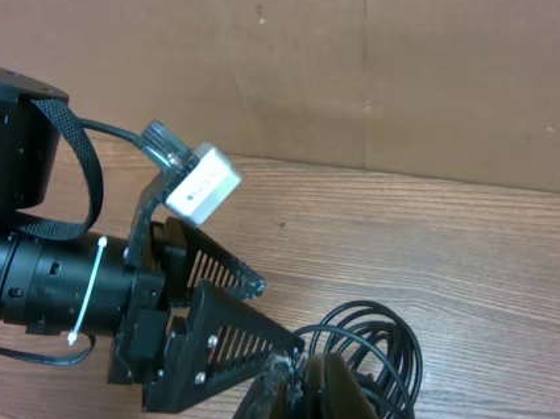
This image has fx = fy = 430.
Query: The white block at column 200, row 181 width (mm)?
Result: 23 millimeters.
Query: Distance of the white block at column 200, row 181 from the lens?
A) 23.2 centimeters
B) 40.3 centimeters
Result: A) 23.2 centimeters
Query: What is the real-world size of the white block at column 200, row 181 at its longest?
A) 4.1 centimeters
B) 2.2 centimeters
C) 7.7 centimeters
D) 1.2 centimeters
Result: A) 4.1 centimeters
